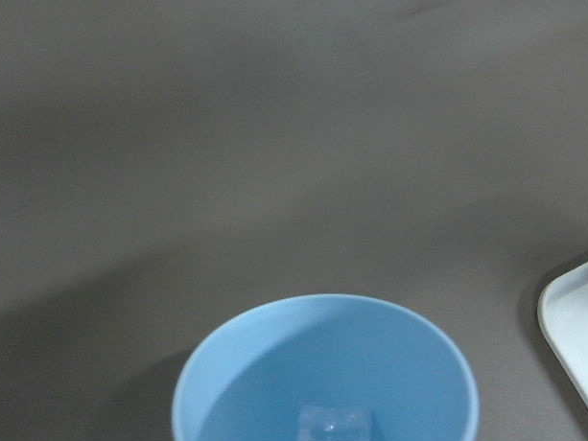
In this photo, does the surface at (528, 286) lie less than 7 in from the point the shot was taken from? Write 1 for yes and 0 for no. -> 0
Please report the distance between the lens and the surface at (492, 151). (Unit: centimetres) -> 39.7
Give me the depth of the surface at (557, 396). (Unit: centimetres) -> 31.9
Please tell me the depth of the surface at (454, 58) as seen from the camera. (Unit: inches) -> 17.2
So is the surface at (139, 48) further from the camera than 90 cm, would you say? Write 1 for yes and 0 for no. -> 0
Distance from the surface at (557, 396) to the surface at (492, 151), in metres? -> 0.204
